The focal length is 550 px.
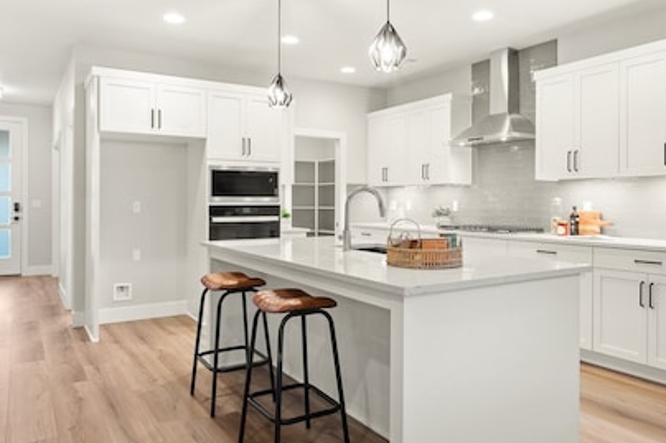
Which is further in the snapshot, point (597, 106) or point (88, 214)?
point (88, 214)

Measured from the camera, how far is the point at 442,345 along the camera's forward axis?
6.99ft

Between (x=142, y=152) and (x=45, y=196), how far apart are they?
4.26 meters

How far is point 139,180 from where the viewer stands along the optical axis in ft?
19.0

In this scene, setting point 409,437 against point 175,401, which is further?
point 175,401

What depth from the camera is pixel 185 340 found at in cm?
492

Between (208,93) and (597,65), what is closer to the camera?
(597,65)

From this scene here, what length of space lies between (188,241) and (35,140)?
4.72m

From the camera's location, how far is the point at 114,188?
18.6ft

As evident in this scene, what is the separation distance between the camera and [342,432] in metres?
2.97

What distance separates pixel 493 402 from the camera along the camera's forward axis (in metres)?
2.28

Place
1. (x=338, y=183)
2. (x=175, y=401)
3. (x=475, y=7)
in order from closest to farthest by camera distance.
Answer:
(x=175, y=401)
(x=475, y=7)
(x=338, y=183)

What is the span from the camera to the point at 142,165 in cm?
578

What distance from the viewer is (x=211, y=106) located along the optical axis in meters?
5.42

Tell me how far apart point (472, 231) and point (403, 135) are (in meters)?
1.86

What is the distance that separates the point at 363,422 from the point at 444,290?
4.25 feet

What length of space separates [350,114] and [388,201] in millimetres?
1255

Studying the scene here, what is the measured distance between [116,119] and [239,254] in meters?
2.33

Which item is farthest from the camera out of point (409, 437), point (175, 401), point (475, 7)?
point (475, 7)

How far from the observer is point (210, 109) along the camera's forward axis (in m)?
5.41

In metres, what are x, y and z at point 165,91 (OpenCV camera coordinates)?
(-1.59, -1.25, 5.20)

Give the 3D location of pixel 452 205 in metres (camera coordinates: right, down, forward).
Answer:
(1.40, -0.20, 6.33)

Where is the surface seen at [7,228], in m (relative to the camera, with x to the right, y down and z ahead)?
(-5.20, 0.09, 8.91)
